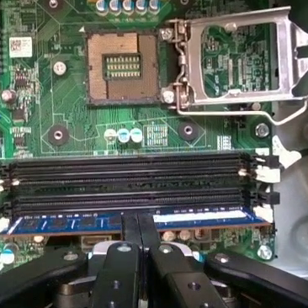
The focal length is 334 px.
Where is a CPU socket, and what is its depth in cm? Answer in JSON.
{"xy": [115, 67], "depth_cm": 19.0}
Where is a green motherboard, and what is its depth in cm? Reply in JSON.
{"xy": [55, 119], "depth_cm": 19.0}
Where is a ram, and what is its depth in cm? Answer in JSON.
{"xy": [64, 223], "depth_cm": 17.8}
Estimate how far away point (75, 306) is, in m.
0.103
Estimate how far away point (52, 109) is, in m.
0.190
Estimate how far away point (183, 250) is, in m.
0.121
